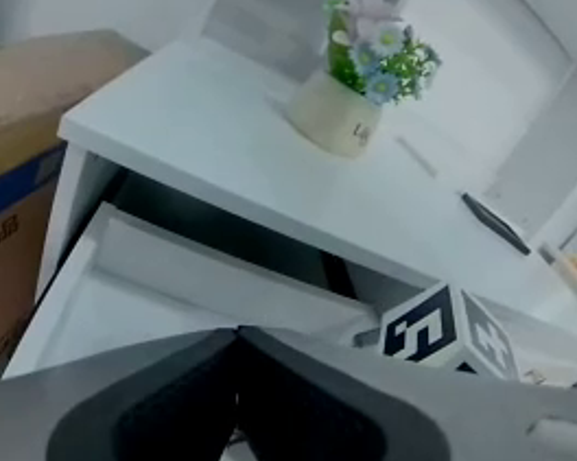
In this image, the depth of point [130, 119] is roughly 8 in.
Of the worktop at [199, 90] and point [29, 293], nearest the camera position is the worktop at [199, 90].
The Euclidean distance from point [534, 239] to the worktop at [199, 90] measures 37 in.
From point [335, 304] to point [140, 84] it is 12 in.
Point [130, 119] lies at a distance from point [407, 53] of about 12 in.
The distance from point [31, 40] to point [29, 293] is 17 in.
Between point [140, 84] and point [335, 304], the one that comes first in depth is point [140, 84].
